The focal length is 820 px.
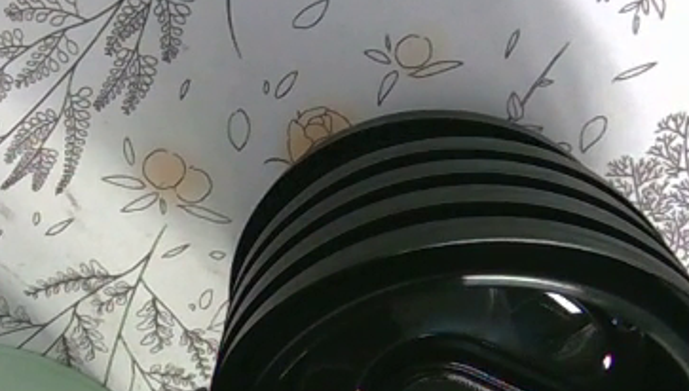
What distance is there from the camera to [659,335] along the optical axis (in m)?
0.132

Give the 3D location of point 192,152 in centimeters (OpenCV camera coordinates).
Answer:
(-3.6, -1.0, 19.6)

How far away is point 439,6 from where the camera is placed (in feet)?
0.594

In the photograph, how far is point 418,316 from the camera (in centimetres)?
14.3

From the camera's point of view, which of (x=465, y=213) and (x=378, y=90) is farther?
(x=378, y=90)

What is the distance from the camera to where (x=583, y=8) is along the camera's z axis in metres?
0.181

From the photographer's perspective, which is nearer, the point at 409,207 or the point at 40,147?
the point at 409,207

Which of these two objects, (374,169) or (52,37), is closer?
(374,169)

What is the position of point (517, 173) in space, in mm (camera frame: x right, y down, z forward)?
(30, -3, 151)

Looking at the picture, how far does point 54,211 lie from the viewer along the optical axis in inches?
7.99

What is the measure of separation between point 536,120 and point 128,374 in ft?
0.417

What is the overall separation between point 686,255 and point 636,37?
0.182ft

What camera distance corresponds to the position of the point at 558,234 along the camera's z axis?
13.0cm

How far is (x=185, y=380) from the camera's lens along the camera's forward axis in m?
0.225

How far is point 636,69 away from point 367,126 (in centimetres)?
5.7

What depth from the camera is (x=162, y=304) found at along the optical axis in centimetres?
21.4

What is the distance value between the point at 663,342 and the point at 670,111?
0.074 meters

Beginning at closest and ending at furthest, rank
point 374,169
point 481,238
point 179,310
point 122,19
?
point 481,238, point 374,169, point 122,19, point 179,310

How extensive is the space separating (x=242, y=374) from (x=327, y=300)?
19 millimetres

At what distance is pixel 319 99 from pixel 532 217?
2.69 inches

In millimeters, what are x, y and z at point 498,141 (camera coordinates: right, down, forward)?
(30, -10, 171)

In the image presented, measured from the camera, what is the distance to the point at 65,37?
18.4 centimetres

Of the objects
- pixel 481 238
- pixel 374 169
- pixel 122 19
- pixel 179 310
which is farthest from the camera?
pixel 179 310
